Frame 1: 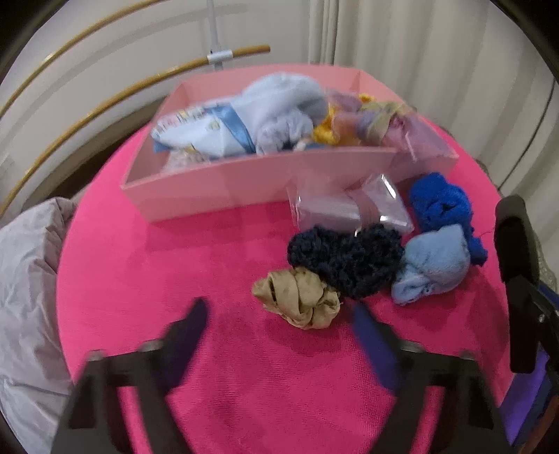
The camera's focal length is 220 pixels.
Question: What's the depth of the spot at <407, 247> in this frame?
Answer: Approximately 0.133 meters.

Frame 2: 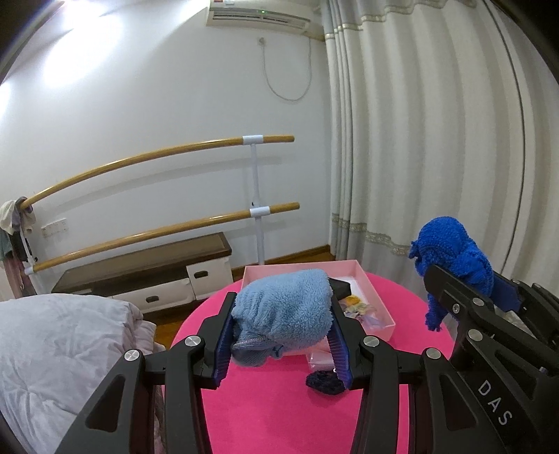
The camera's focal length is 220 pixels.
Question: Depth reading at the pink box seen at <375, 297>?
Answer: Approximately 0.442 meters.

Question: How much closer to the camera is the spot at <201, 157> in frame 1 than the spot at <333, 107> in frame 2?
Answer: 1.338 meters.

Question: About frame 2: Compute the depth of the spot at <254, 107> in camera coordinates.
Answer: Approximately 1.527 meters.

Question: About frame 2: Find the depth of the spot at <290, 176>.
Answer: Approximately 1.890 meters.

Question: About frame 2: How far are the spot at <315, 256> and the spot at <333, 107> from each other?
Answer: Approximately 1.372 meters.

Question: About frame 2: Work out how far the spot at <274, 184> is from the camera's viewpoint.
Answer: Approximately 1.860 meters.

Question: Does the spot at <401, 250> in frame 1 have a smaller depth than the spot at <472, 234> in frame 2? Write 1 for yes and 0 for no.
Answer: 1

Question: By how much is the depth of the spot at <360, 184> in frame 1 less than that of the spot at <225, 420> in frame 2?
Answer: 0.091 meters.

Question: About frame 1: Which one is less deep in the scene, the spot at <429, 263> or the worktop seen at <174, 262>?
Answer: The spot at <429, 263>.

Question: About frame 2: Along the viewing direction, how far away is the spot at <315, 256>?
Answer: Approximately 2.145 meters.

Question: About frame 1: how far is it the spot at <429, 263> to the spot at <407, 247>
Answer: Approximately 0.019 meters.

